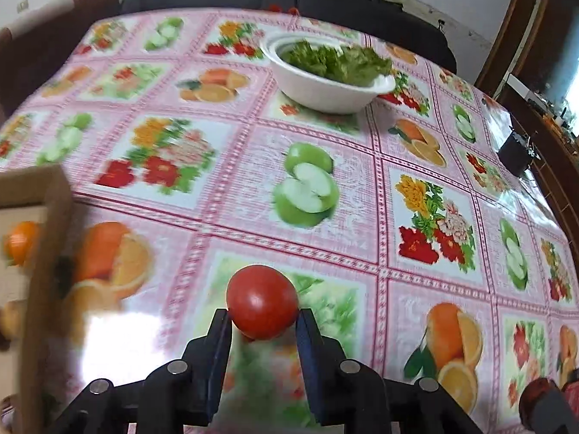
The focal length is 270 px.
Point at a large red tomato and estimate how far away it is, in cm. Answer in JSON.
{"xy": [260, 297], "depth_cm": 11.0}
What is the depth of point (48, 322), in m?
0.12
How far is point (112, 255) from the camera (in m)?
0.15
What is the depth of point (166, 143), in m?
0.20
